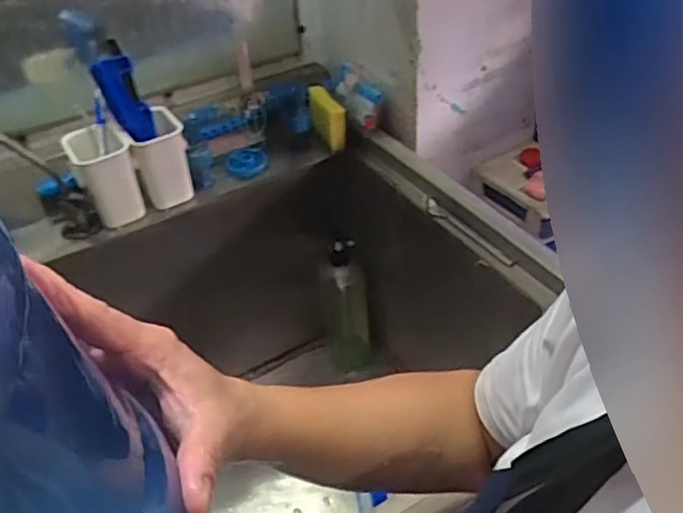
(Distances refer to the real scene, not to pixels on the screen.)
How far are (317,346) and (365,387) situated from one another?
750mm

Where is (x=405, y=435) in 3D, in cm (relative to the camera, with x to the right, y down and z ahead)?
(4.0, 11.4, 41.3)

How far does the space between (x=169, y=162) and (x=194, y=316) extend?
265mm

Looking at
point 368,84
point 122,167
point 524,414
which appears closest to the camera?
point 524,414

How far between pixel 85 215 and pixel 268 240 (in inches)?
10.56

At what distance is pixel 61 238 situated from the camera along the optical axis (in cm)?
87.3

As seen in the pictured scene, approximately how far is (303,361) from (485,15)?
64.9 centimetres

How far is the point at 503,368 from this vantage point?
1.329 ft

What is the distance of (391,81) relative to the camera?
93.2 cm

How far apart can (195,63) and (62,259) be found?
35.8 cm

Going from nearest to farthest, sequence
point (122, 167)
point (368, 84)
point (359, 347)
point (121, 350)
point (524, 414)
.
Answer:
point (121, 350), point (524, 414), point (122, 167), point (368, 84), point (359, 347)

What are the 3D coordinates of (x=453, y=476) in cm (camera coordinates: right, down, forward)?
(7.5, 14.8, 43.7)

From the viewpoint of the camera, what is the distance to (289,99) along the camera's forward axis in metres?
0.956

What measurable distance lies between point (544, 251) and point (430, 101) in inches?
11.13

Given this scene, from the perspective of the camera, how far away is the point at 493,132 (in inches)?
40.08

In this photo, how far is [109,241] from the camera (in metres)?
0.874

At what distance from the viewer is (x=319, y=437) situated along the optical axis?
0.389 metres

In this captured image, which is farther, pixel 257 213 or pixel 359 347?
pixel 359 347

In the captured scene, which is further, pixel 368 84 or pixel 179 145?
pixel 368 84

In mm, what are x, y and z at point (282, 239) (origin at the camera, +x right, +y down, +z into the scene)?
(-91, -27, 1011)

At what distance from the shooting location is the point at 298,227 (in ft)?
3.313

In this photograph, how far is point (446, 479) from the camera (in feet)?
1.443
